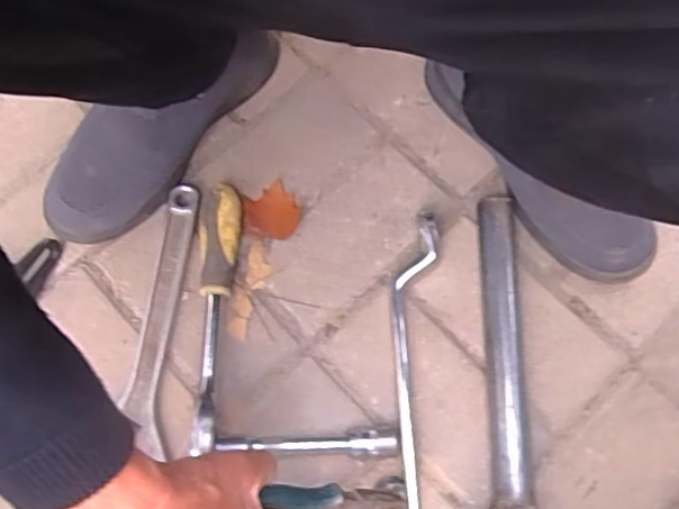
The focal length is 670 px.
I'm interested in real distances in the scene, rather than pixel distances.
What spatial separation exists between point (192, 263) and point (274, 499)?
0.772 ft

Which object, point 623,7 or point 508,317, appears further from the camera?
point 508,317

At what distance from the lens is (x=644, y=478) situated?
0.570 meters

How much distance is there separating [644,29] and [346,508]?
1.149 ft

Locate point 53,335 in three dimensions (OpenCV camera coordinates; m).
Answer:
(-0.144, 0.041, 0.329)

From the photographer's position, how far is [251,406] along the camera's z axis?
22.21 inches

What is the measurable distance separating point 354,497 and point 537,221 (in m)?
0.293

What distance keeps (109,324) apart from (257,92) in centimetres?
27.3

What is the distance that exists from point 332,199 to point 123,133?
7.80 inches

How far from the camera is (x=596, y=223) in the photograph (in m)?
0.592

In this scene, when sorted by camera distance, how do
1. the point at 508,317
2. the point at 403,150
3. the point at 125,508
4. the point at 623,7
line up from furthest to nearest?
the point at 403,150, the point at 508,317, the point at 125,508, the point at 623,7

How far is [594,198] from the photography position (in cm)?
45.8

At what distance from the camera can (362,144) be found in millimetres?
660

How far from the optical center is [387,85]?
26.72 inches

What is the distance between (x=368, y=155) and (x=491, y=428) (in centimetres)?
27.6

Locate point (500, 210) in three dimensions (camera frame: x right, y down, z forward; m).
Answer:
(0.141, -0.038, 0.604)

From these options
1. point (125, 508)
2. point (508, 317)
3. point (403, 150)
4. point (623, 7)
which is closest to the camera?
point (623, 7)

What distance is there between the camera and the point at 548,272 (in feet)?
2.037

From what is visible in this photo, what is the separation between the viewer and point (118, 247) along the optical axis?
609mm

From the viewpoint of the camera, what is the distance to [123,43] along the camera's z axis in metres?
0.393

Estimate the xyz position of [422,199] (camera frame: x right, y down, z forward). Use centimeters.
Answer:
(7.7, -5.1, 64.0)

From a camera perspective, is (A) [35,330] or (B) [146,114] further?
(B) [146,114]

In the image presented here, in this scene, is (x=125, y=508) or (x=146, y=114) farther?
(x=146, y=114)
